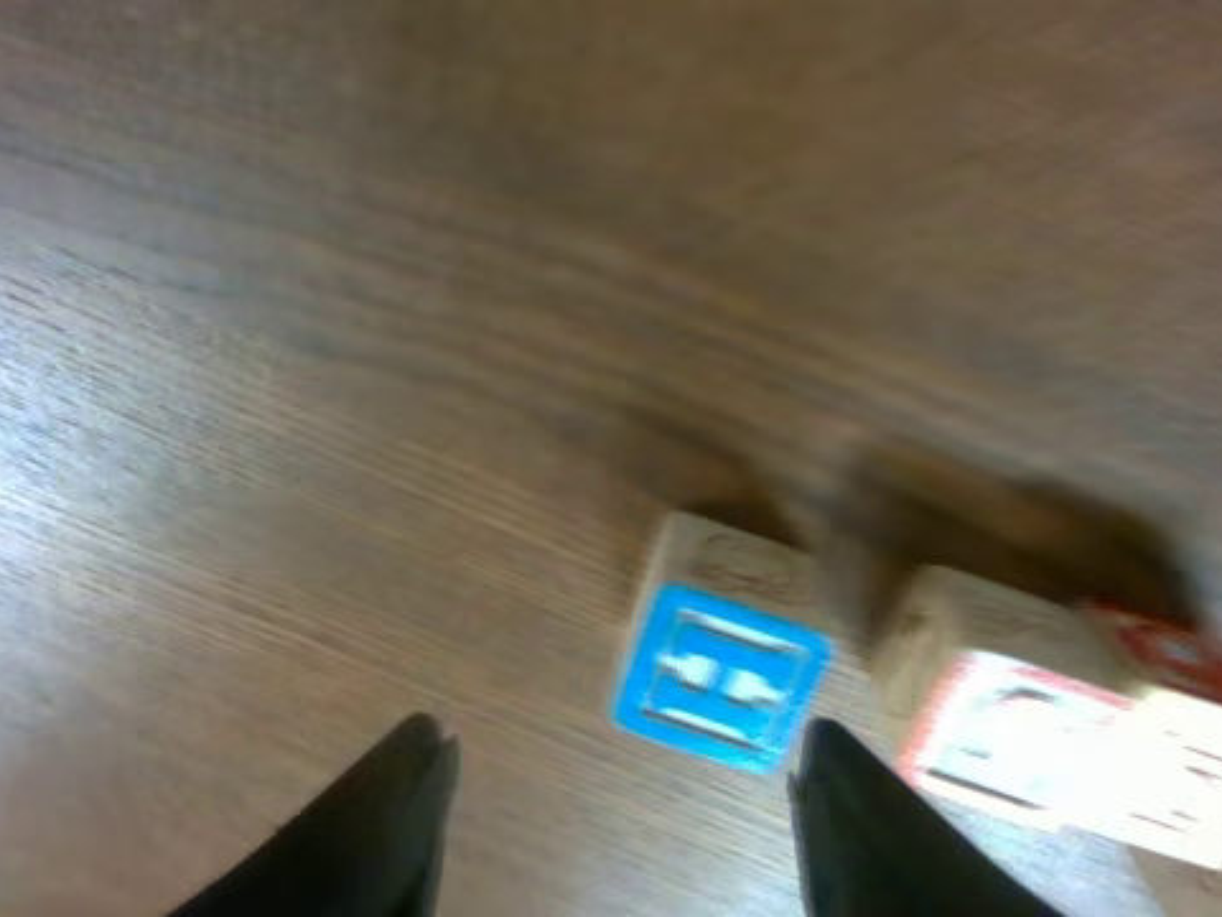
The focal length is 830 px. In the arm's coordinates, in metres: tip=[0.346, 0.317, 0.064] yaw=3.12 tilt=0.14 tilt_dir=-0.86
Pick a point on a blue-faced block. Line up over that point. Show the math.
Blue-faced block: pixel (724, 671)
Going straight down, the gripper lands at: (644, 588)
Gap right in the image: about 0.013 m
Gap up in the image: about -0.012 m
Image right, in the arm's axes = (cos(yaw), sin(yaw)) = (cos(3.12), sin(3.12)) = (-1.000, 0.022)
Image up, in the arm's axes = (-sin(yaw), cos(yaw)) = (-0.022, -1.000)
Move = gap right * image right + gap up * image up = 0.013 * (-1.000, 0.022) + (-0.012) * (-0.022, -1.000) = (-0.013, 0.012) m
Goal = tip + move = (0.346, 0.317) + (-0.013, 0.012) = (0.333, 0.329) m
Distance to move = sqrt((-0.013)^2 + 0.012^2) = 0.018 m
Lined up before moving (within 0.02 m)? 0.018 < 0.02, so yes
